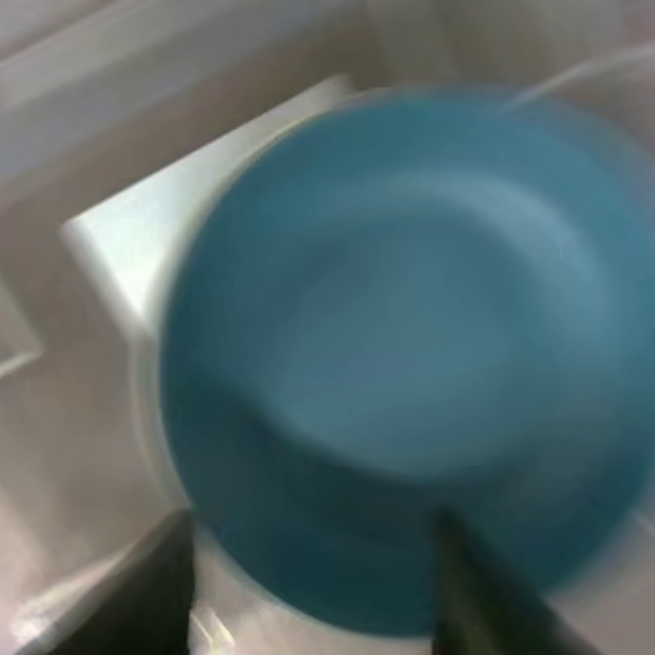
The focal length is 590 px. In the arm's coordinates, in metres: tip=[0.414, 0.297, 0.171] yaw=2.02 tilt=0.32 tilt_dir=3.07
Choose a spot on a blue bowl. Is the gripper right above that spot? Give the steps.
Blue bowl: at (419, 364)
Spot straight below the gripper: (240, 353)
Error right in the image ≈ 0.080 m
Error up in the image ≈ -0.009 m
Image right, in the arm's axes = (cos(yaw), sin(yaw)) = (cos(2.02), sin(2.02)) = (-0.434, 0.901)
Image up, in the arm's axes = (-sin(yaw), cos(yaw)) = (-0.901, -0.434)
Move = error right · image right + error up · image up = 0.080 · (-0.434, 0.901) + (-0.009) · (-0.901, -0.434) = (-0.027, 0.076) m
New position = tip + move = (0.414, 0.297) + (-0.027, 0.076) = (0.387, 0.373) m
Length of the move = √((-0.027)² + 0.076²) = 0.081 m
Lined up (within 0.02 m)? 0.081 ≥ 0.02, so no
